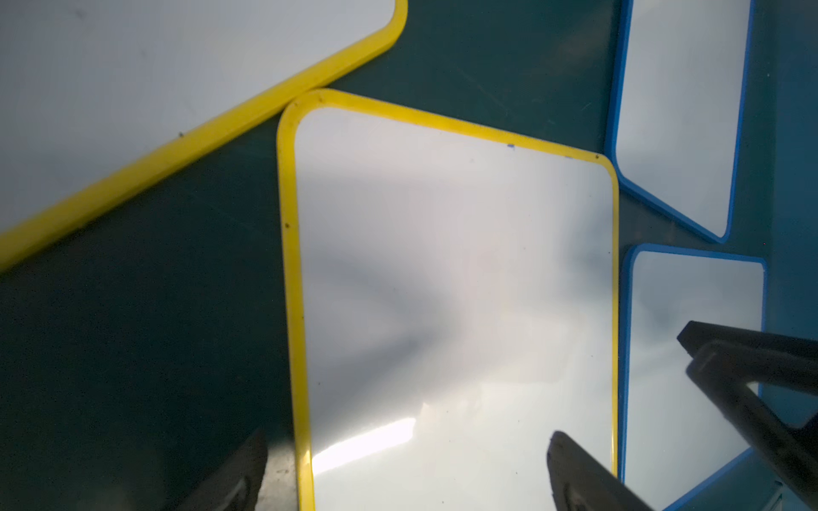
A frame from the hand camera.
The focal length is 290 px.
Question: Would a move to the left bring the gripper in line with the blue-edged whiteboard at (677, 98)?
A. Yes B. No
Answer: B

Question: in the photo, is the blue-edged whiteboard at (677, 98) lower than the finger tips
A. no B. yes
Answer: A

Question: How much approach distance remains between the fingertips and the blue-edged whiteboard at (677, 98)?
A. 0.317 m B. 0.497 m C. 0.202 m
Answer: C

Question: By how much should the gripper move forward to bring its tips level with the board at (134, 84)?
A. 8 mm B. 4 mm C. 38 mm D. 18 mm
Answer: C

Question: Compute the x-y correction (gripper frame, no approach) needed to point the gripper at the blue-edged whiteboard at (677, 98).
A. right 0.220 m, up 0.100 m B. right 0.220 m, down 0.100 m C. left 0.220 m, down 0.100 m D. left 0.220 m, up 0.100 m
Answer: A

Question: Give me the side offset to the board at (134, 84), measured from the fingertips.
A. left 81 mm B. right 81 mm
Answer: A

